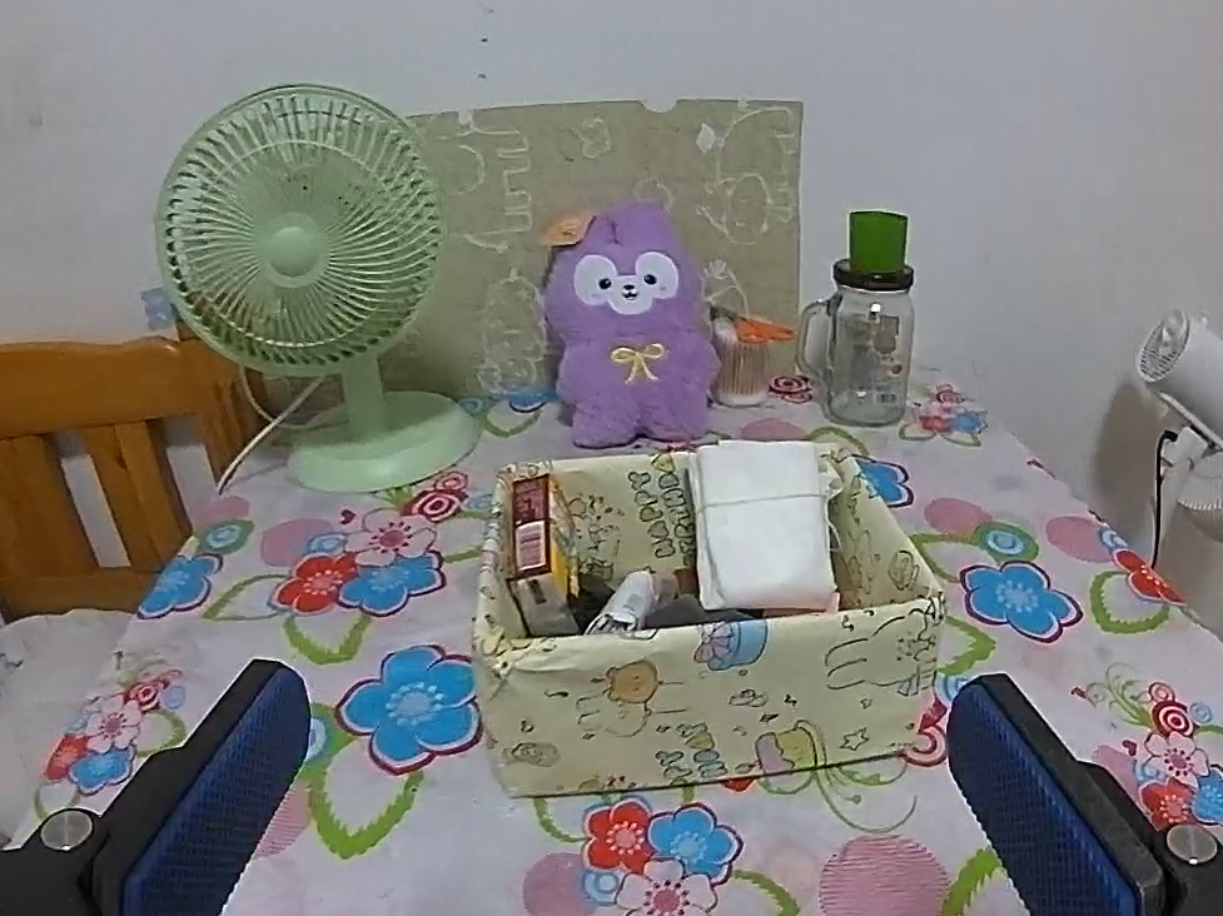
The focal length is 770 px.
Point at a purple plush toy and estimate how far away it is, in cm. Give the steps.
Position in the image: (632, 322)
Endpoints: (557, 338), (707, 313)
Span in pixels = √((707 − 557)² + (338 − 313)²) = 152 px
Physical span ≈ 13.3 cm
Distance from the camera = focal length × physical span / span in pixels = 770 × 13.3 / 152 = 67.4 cm
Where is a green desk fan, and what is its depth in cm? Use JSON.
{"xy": [318, 288], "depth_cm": 48.8}
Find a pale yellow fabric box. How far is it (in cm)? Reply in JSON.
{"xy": [705, 697], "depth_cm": 30.0}
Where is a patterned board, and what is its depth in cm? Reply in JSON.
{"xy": [611, 188], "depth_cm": 70.1}
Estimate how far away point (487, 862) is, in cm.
29.8
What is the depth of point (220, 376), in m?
0.69
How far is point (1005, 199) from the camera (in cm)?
73.3
